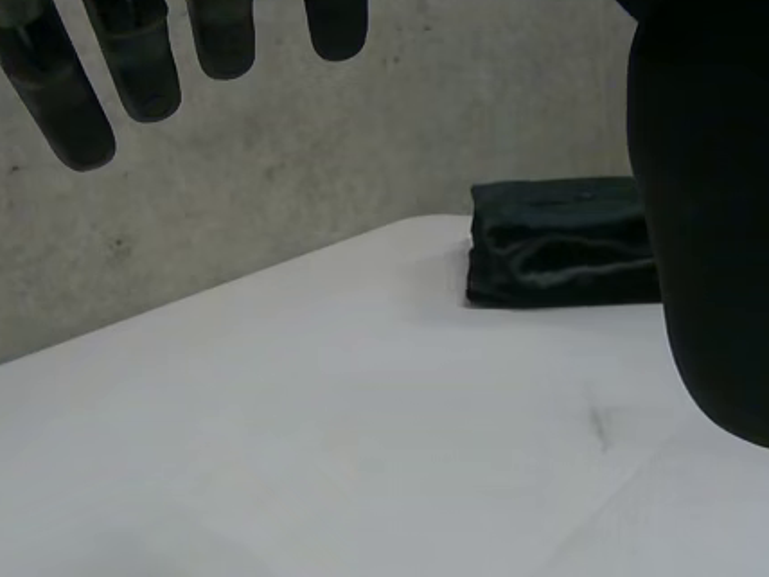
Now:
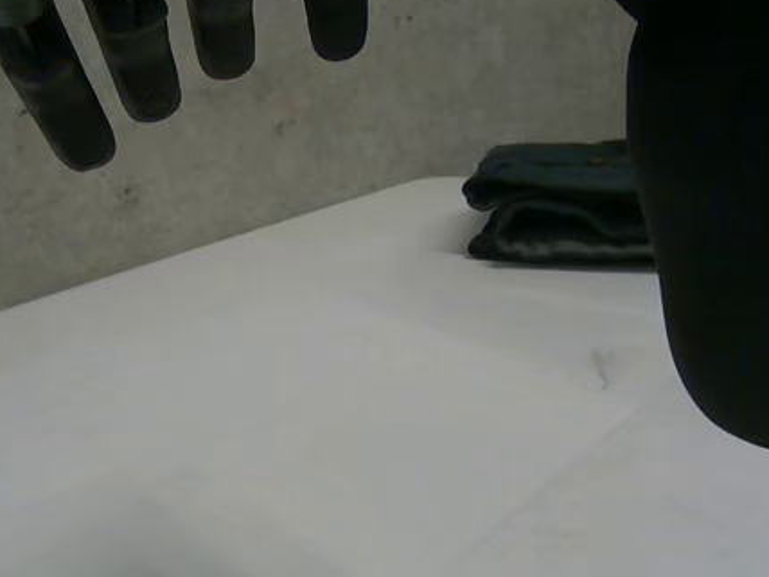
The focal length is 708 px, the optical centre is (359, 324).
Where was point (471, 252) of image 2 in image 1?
[465, 293]
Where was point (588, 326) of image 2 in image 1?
[584, 379]
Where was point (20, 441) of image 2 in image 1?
[14, 515]
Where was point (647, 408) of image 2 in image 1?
[647, 471]
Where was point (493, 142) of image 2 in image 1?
[482, 179]
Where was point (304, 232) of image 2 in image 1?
[297, 277]
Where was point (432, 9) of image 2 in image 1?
[418, 50]
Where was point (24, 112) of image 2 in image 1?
[14, 166]
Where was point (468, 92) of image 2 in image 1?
[456, 129]
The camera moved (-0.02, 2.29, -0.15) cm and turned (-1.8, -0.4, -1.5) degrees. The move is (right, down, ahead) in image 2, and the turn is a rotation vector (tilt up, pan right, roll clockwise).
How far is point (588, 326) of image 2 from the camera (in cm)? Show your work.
Same point in image 1: (584, 379)
Lens distortion: small
Without the rotation = (584, 379) rotated by (1.8, 0.4, 1.5) degrees = (588, 363)
Shift in y = 363 - 326 = 37 px
Pixels from centre = 363 - 324 = 39 px
Depth = (focal length × move down - pixels from centre × move ahead) / shift = (708 × 2.29 - 39 × (-0.15)) / 37 = (1621.32 - (-5.85)) / 37 = 1627.17 / 37 = 44.0 cm
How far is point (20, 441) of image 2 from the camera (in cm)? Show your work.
Same point in image 1: (14, 515)
Lens distortion: small
Without the rotation = (14, 515) rotated by (1.8, 0.4, 1.5) degrees = (18, 482)
Shift in y = 482 - 441 = 41 px
Pixels from centre = 482 - 324 = 158 px
Depth = (focal length × move down - pixels from centre × move ahead) / shift = (708 × 2.29 - 158 × (-0.15)) / 41 = (1621.32 - (-23.7)) / 41 = 1645.02 / 41 = 40.1 cm
